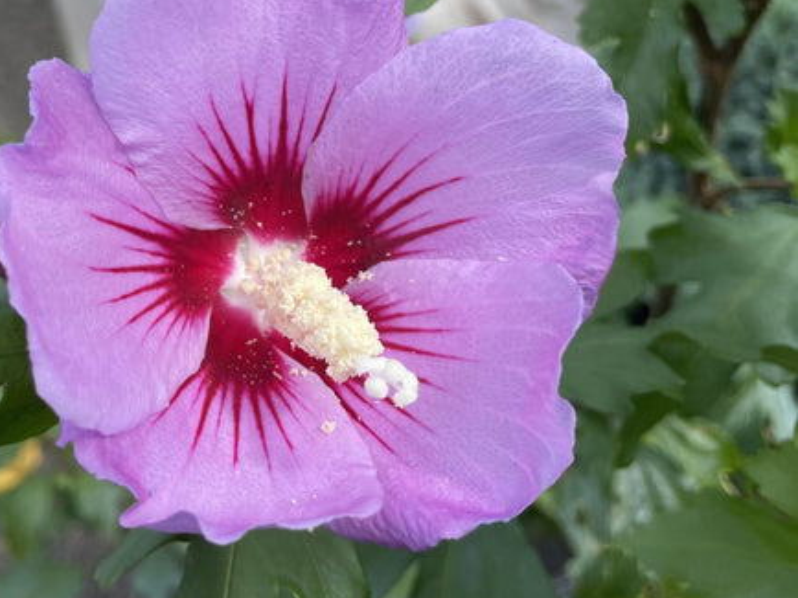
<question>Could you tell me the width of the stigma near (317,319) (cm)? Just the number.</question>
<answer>1.0</answer>
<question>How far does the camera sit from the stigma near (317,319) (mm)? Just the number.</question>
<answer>258</answer>
